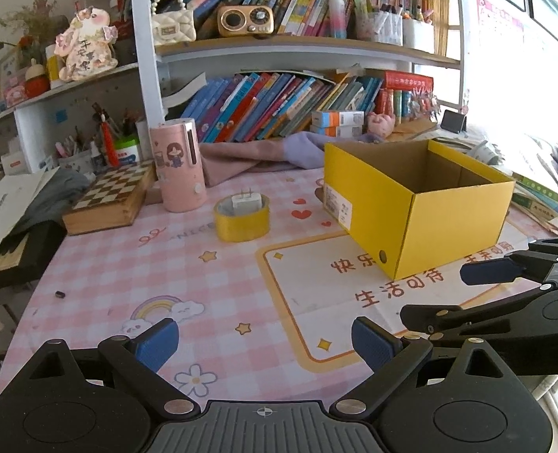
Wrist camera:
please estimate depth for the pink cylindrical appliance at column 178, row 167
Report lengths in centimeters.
48.2 cm.
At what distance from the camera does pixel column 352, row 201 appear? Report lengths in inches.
16.3 in.
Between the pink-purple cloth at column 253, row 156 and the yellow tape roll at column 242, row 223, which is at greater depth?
The pink-purple cloth.
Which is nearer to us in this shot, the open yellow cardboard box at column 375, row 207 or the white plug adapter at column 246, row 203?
The open yellow cardboard box.
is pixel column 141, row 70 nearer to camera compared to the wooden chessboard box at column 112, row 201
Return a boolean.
False
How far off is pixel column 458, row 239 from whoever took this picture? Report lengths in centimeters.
34.8 cm.
